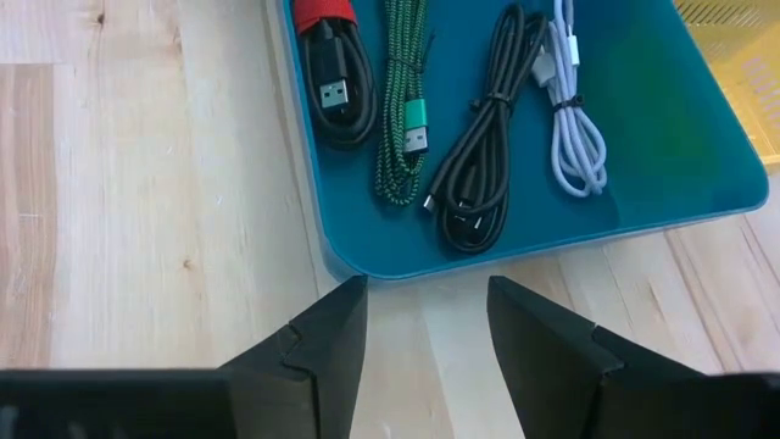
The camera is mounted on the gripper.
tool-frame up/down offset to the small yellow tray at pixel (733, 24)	up: 8.6 centimetres
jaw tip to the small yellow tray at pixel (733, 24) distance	31.0 centimetres
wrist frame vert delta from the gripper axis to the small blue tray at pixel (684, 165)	up: 1.3 centimetres
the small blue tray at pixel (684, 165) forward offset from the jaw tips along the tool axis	9.8 centimetres
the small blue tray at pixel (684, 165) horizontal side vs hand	right
